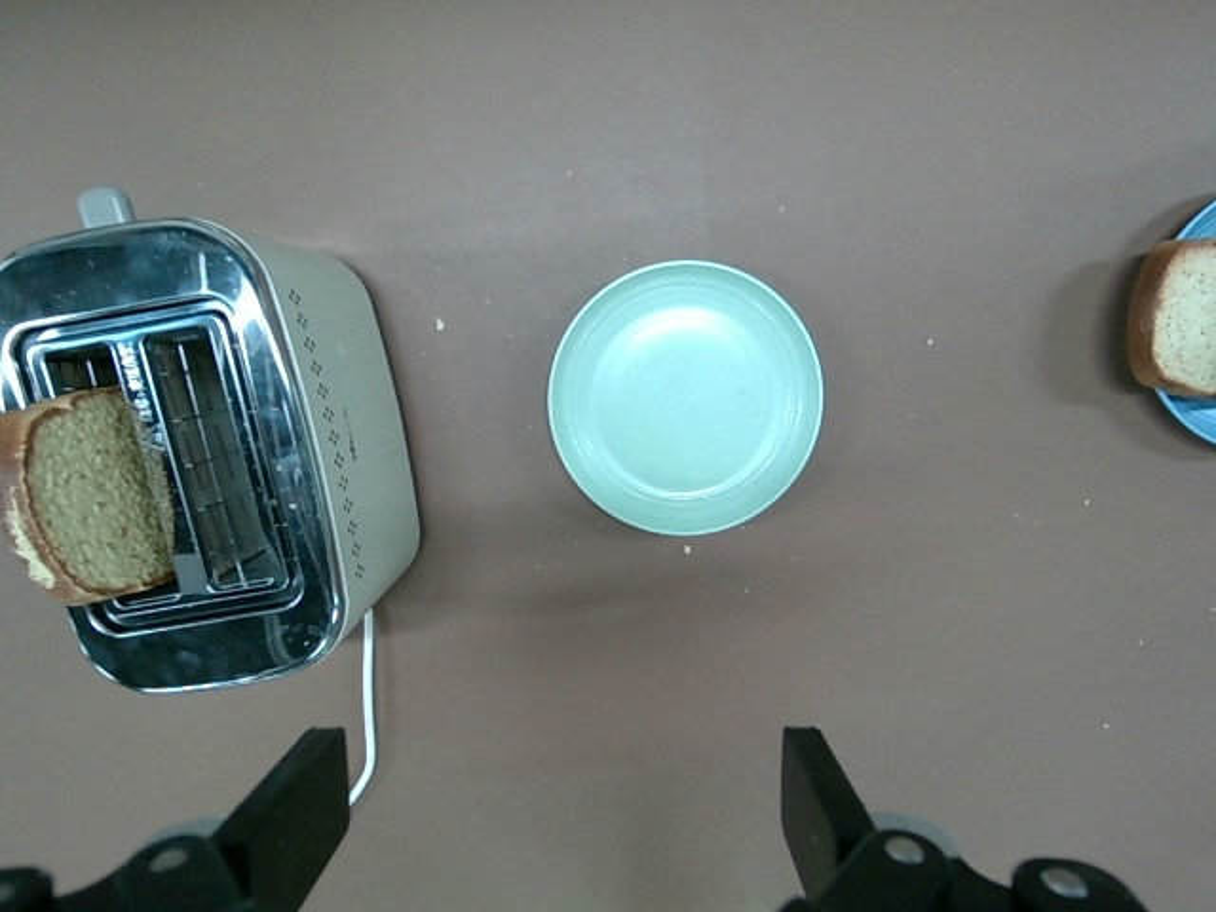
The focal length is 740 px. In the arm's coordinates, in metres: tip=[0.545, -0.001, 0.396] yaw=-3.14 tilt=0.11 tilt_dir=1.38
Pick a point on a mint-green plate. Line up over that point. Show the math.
Mint-green plate: pixel (686, 380)
Spot straight below the gripper: (611, 445)
Error right in the image ≈ 0.057 m
Error up in the image ≈ 0.047 m
Image right, in the arm's axes = (cos(yaw), sin(yaw)) = (cos(-3.14), sin(-3.14)) = (-1.000, -0.002)
Image up, in the arm's axes = (-sin(yaw), cos(yaw)) = (0.002, -1.000)
Move = error right × image right + error up × image up = 0.057 × (-1.000, -0.002) + 0.047 × (0.002, -1.000) = (-0.057, -0.047) m
New position = tip + move = (0.545, -0.001) + (-0.057, -0.047) = (0.488, -0.048) m
Distance to move = √((-0.057)² + (-0.047)²) = 0.074 m
Lined up to begin with (within 0.02 m)? 0.074 ≥ 0.02, so no
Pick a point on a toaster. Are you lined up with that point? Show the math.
Toaster: pixel (242, 346)
Spot straight below the gripper: (611, 445)
Error right in the image ≈ -0.179 m
Error up in the image ≈ 0.083 m
Image right, in the arm's axes = (cos(yaw), sin(yaw)) = (cos(-3.14), sin(-3.14)) = (-1.000, -0.002)
Image up, in the arm's axes = (-sin(yaw), cos(yaw)) = (0.002, -1.000)
Move = error right × image right + error up × image up = -0.179 × (-1.000, -0.002) + 0.083 × (0.002, -1.000) = (0.179, -0.083) m
New position = tip + move = (0.545, -0.001) + (0.179, -0.083) = (0.724, -0.084) m
Distance to move = √(0.179² + (-0.083)²) = 0.197 m
Lined up (within 0.02 m)? 0.197 ≥ 0.02, so no
